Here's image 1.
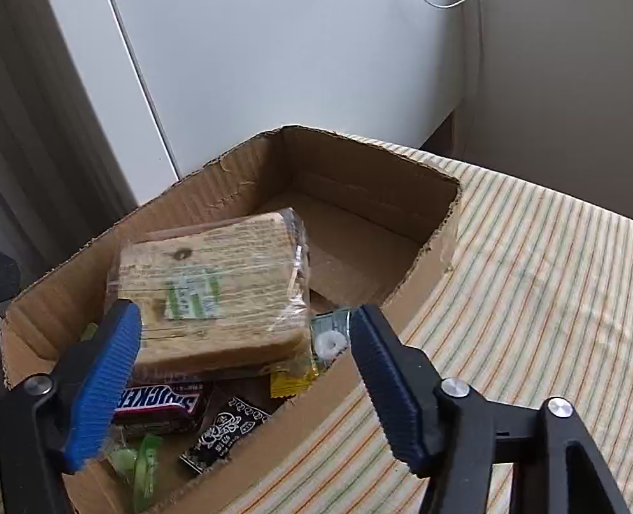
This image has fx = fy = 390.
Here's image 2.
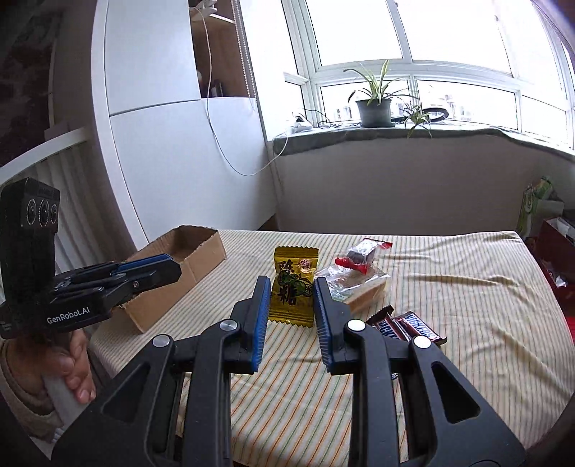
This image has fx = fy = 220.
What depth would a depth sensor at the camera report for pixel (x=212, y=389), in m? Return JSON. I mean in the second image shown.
{"value_m": 0.048}
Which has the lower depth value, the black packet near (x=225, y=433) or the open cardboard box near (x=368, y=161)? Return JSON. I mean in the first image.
{"value": "black packet"}
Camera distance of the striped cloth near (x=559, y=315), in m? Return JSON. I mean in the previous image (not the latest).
{"value_m": 0.217}
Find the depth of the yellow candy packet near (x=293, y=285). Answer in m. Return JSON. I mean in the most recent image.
{"value_m": 0.124}
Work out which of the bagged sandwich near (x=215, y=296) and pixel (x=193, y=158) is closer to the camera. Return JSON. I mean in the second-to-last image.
{"value": "bagged sandwich near (x=215, y=296)"}
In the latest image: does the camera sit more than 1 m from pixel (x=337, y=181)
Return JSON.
{"value": false}
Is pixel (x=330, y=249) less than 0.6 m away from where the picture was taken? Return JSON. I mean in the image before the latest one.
{"value": true}
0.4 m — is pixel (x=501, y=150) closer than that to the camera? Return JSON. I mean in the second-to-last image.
{"value": false}
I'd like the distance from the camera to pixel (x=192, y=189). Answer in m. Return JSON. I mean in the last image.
{"value_m": 0.587}
